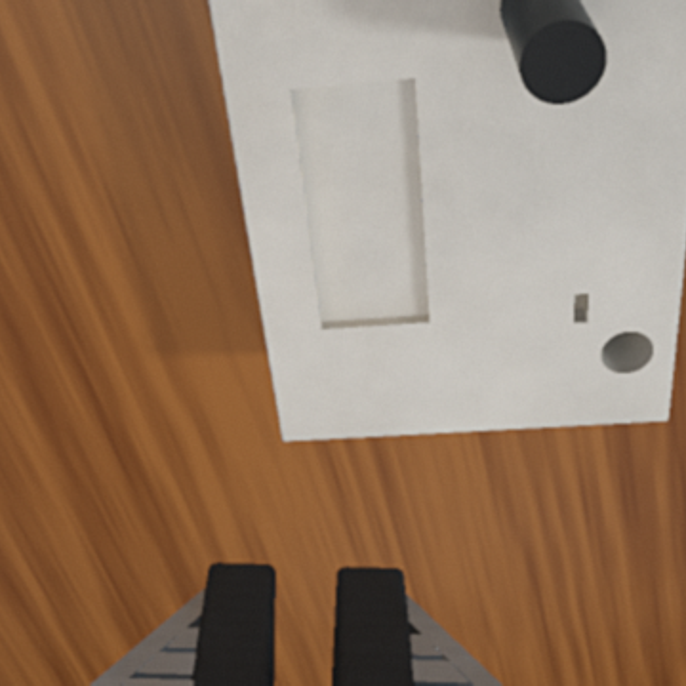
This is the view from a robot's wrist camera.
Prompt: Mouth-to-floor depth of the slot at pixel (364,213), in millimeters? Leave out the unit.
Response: 4

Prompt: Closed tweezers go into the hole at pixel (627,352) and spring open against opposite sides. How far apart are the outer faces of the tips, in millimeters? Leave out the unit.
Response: 15

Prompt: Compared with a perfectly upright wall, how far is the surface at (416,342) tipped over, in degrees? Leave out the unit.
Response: 90

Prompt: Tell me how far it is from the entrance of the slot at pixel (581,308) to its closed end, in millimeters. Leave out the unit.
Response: 8

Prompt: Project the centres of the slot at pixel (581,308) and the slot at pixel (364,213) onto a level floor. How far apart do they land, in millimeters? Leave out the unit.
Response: 70

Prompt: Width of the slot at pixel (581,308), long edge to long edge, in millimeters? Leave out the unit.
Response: 4

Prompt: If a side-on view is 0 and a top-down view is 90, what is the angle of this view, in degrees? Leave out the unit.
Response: 56

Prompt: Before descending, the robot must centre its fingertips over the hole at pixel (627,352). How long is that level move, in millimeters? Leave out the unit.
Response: 119

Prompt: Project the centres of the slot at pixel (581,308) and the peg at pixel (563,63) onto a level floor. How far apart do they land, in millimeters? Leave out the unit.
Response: 89

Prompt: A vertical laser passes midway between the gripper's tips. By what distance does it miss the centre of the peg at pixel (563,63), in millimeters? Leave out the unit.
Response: 49

